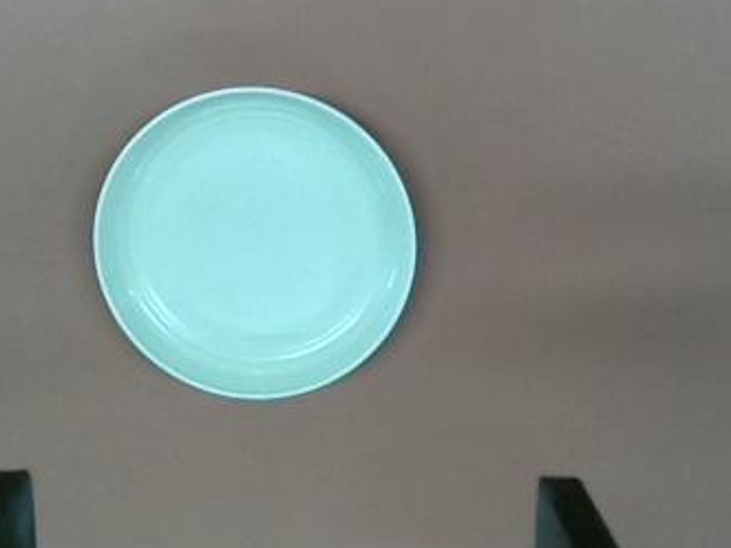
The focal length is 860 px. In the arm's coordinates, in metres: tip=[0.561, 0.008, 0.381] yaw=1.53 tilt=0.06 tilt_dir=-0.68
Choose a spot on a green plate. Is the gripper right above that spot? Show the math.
Green plate: at (255, 241)
Spot straight below the gripper: (348, 181)
Error right in the picture ≈ -0.059 m
Error up in the picture ≈ -0.038 m
Picture right, in the arm's axes = (cos(yaw), sin(yaw)) = (cos(1.53), sin(1.53)) = (0.041, 0.999)
Picture up, in the arm's axes = (-sin(yaw), cos(yaw)) = (-0.999, 0.041)
Move = error right × picture right + error up × picture up = -0.059 × (0.041, 0.999) + (-0.038) × (-0.999, 0.041) = (0.036, -0.060) m
Target = tip + move = (0.561, 0.008) + (0.036, -0.060) = (0.597, -0.052) m
Distance to move = √(0.036² + (-0.060)²) = 0.070 m
Lined up (within 0.02 m)? 0.070 ≥ 0.02, so no
